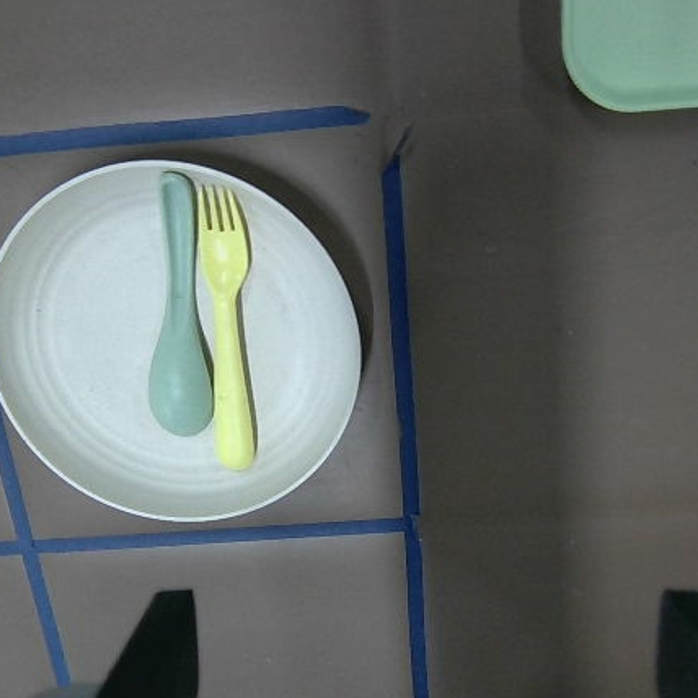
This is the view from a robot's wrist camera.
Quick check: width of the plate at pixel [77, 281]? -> roughly 201mm
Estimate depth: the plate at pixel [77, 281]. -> roughly 416mm
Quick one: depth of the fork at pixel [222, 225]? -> roughly 394mm
